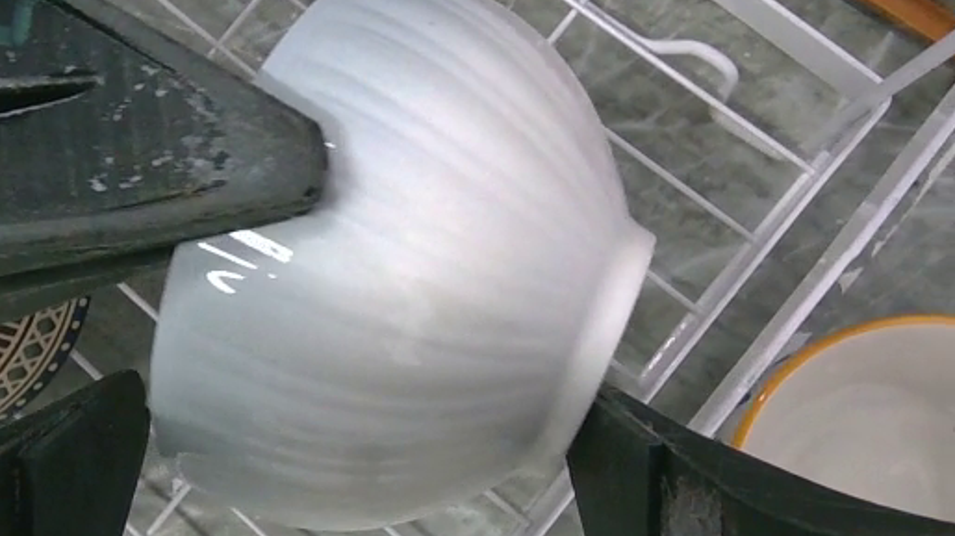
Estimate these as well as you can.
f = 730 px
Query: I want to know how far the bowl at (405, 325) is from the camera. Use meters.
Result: Roughly 0.109 m from the viewpoint.
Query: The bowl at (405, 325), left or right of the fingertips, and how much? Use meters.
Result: Best guess: 0.007 m to the right.
